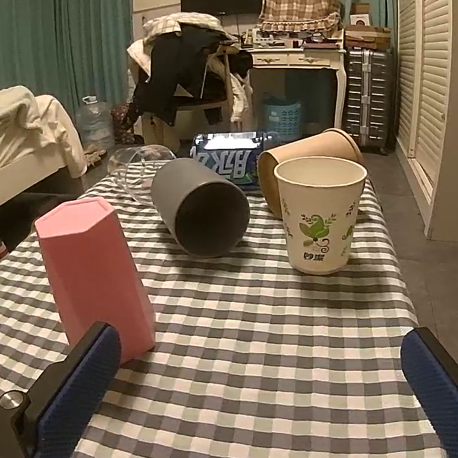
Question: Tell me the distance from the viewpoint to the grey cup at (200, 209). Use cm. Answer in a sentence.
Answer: The distance between the lens and the grey cup at (200, 209) is 35.1 cm.

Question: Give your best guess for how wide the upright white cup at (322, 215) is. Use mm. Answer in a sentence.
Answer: To grasp the upright white cup at (322, 215), the gripper must open about 58 mm.

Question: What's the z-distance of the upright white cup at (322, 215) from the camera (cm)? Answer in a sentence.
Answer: In this image, the depth of the upright white cup at (322, 215) is roughly 25.3 cm.

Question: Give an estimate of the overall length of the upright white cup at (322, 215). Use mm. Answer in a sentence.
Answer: Measured along its longest side, the upright white cup at (322, 215) is about 100 mm.

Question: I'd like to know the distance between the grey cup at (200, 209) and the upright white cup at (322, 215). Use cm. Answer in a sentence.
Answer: The real-world distance between the grey cup at (200, 209) and the upright white cup at (322, 215) is approximately 14.5 cm.

